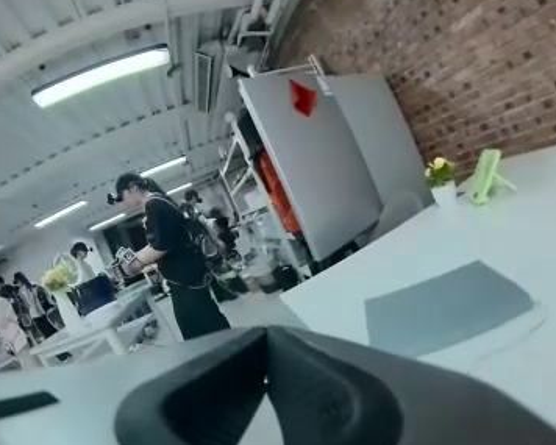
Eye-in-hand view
Comparing how far point <267, 272> and point <171, 124> are from the camera, the nearer is point <267, 272>.
Point <236, 103> sits 3.40m from the camera.
Point <372, 110> and point <245, 14> differ in depth, and the closer of them is point <372, 110>.
From where the picture was taken, point <85, 91> is about 1.95m away.
In camera coordinates, point <378, 131> has a depth of 1.26m.
In the real scene, point <372, 110> and point <378, 131> are separated by 0.14m, point to point.
